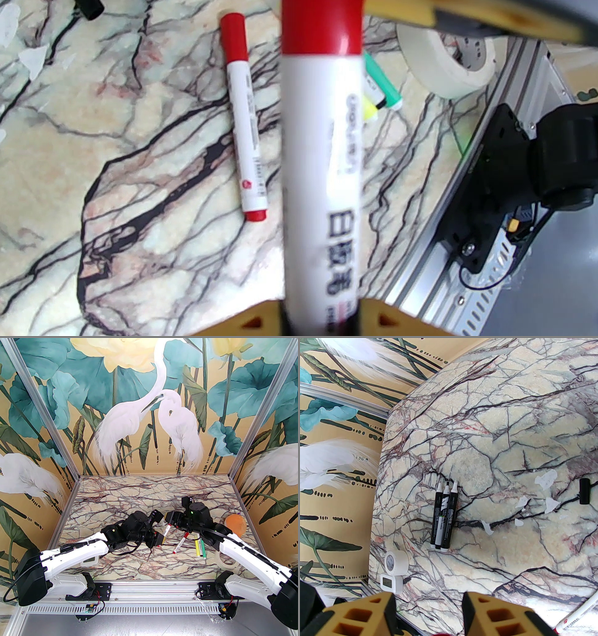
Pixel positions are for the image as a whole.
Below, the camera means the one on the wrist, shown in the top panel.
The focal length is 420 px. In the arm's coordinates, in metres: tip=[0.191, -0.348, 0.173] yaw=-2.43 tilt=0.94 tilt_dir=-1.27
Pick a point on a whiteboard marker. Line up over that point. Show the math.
Whiteboard marker: at (324, 178)
Going straight down, the gripper lands at: (171, 273)
Offset right in the picture ≈ -0.012 m (measured in the arm's xy plane; from this camera angle, the point appears right of the landing spot)
Offset up in the picture ≈ 0.025 m
Picture right, in the arm's axes = (cos(yaw), sin(yaw)) = (cos(-2.43), sin(-2.43)) = (-0.757, -0.653)
Picture up, in the arm's axes = (-sin(yaw), cos(yaw)) = (0.653, -0.757)
Move = offset right * picture right + offset up * picture up = -0.012 * (-0.757, -0.653) + 0.025 * (0.653, -0.757) = (0.025, -0.011) m
Goal = tip + move = (0.191, -0.348) + (0.025, -0.011) = (0.216, -0.359) m
Length of the move = sqrt(0.025^2 + (-0.011)^2) = 0.027 m
Lined up to begin with (within 0.02 m)? 0.027 >= 0.02, so no
